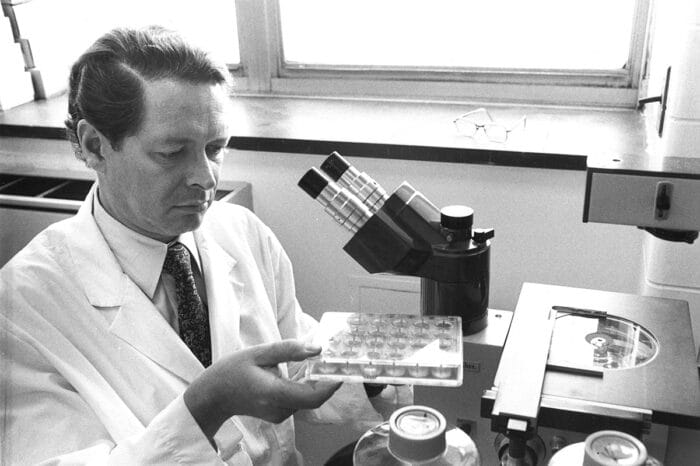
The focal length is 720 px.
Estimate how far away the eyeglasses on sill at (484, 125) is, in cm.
226.2
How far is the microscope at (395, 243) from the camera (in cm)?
103.0
